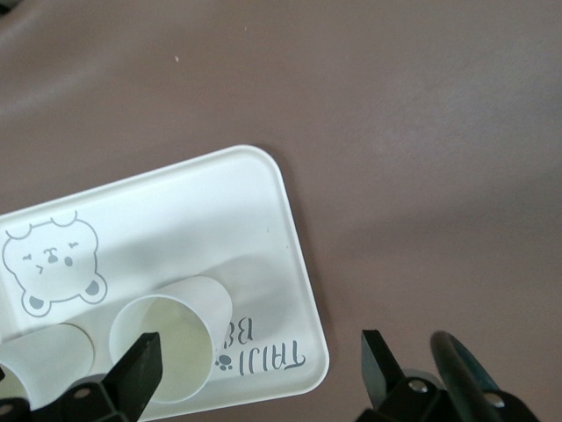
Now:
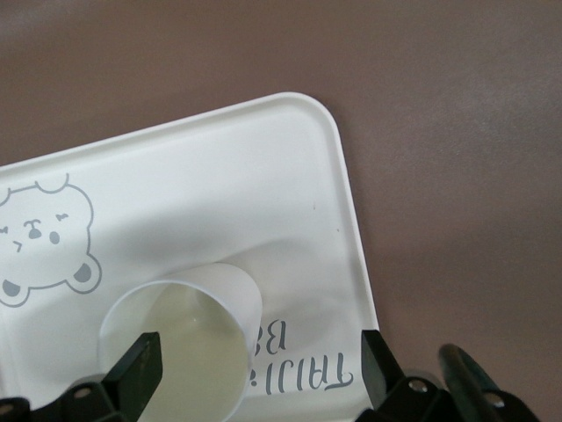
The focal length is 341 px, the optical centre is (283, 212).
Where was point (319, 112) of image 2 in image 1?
[266, 159]
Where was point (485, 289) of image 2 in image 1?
[400, 287]
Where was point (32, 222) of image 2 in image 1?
[50, 250]
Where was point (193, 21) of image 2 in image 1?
[167, 89]
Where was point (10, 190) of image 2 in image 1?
[31, 225]
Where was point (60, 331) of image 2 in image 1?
[77, 334]
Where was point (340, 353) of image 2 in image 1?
[294, 341]
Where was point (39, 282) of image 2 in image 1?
[58, 297]
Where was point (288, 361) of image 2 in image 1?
[255, 349]
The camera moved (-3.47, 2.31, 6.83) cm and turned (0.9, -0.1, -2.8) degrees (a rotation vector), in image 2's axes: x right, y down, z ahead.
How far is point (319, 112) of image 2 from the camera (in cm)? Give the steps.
Match in image 1: (266, 159)
Lens distortion: small
Without the rotation = (266, 159) rotated by (-0.9, 0.1, 2.8) degrees = (269, 164)
Disparity in y = 164 - 112 = 52 px
Pixels from centre = 164 - 212 = -48 px
Depth = (focal length * move down - pixels from centre * move ahead) / disparity = (341 * 2.31 - (-48) * 6.83) / 52 = (787.71 - (-327.84)) / 52 = 1115.55 / 52 = 21.5 cm
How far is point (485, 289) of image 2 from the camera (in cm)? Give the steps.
Match in image 1: (400, 287)
Lens distortion: small
Without the rotation = (400, 287) rotated by (-0.9, 0.1, 2.8) degrees = (397, 298)
Disparity in x = 397 - 485 = -88 px
Pixels from centre = 397 - 283 = 114 px
Depth = (focal length * move right - pixels from centre * move ahead) / disparity = (341 * (-3.47) - 114 * 6.83) / (-88) = (-1183.27 - 778.62) / (-88) = -1961.89 / (-88) = 22.3 cm
